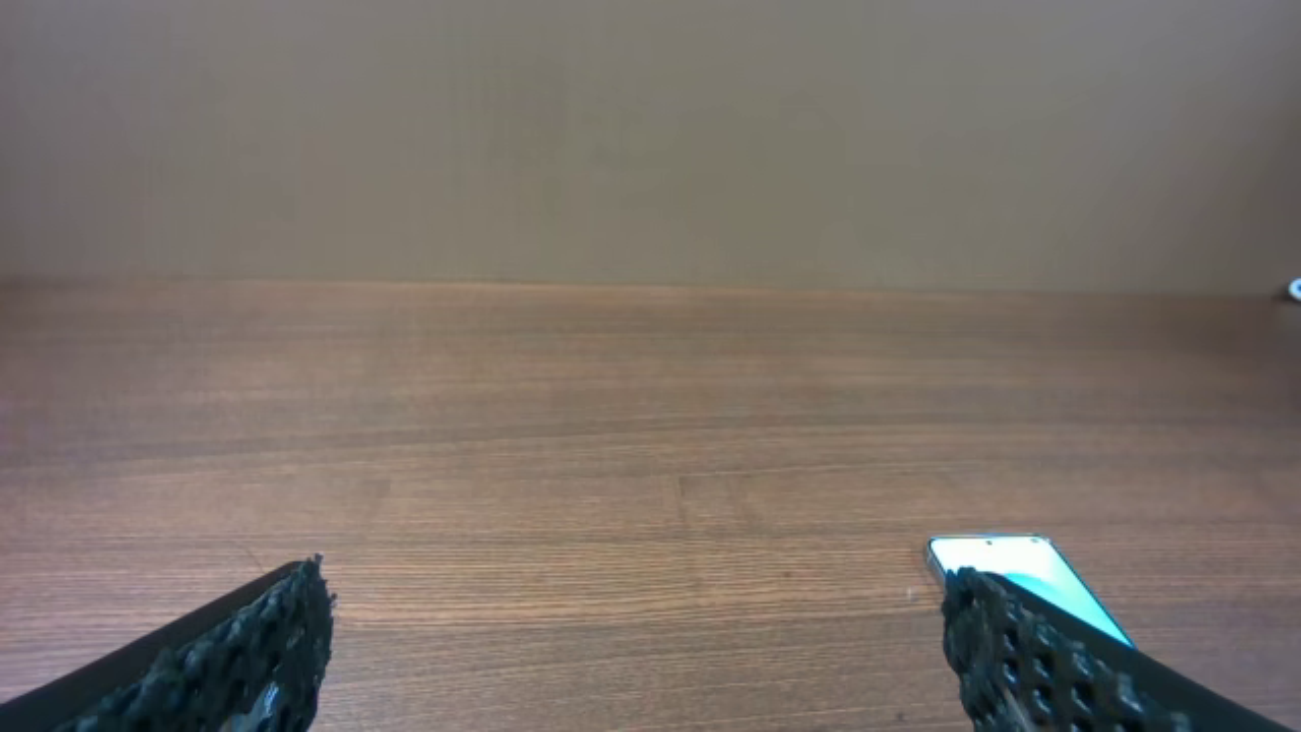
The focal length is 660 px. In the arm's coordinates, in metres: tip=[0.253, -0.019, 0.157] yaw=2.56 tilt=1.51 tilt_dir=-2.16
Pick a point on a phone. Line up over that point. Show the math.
Phone: pixel (1023, 558)
Going straight down, the gripper lands: below the image
Offset right in the image ~ 0.204 m
Offset up in the image ~ 0.181 m
Image right, in the arm's axes = (cos(yaw), sin(yaw)) = (cos(2.56), sin(2.56)) = (-0.836, 0.549)
Image up, in the arm's axes = (-sin(yaw), cos(yaw)) = (-0.549, -0.836)
Move = offset right * image right + offset up * image up = 0.204 * (-0.836, 0.549) + 0.181 * (-0.549, -0.836) = (-0.270, -0.039) m
Target = tip + move = (0.253, -0.019) + (-0.270, -0.039) = (-0.017, -0.058) m
Length of the move = sqrt((-0.270)**2 + (-0.039)**2) = 0.273 m
Lined up before moving (within 0.02 m)? 0.273 >= 0.02, so no
